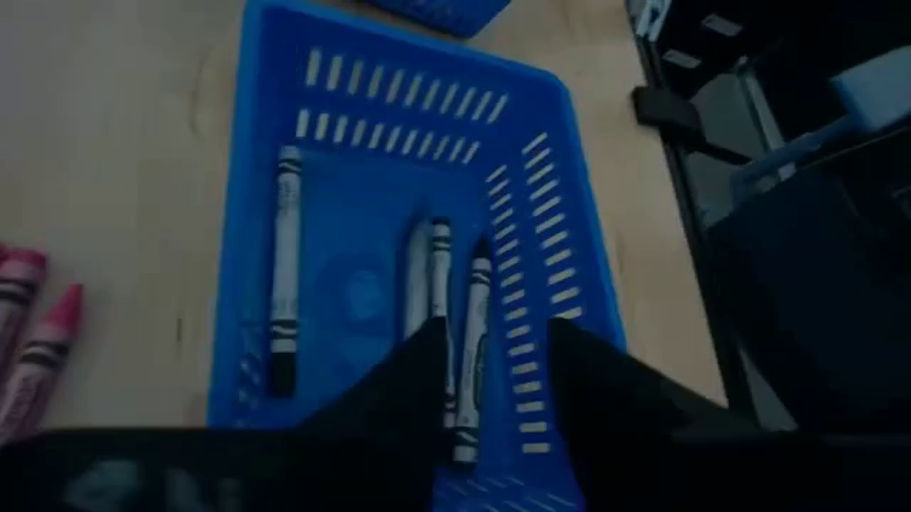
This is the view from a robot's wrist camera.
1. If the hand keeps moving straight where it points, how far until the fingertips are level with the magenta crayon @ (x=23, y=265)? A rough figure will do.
About 1 in.
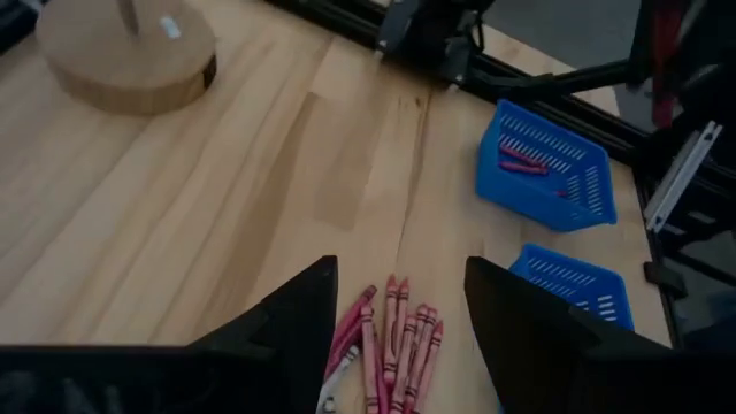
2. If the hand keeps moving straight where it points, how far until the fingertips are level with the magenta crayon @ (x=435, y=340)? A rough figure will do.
About 7 in.
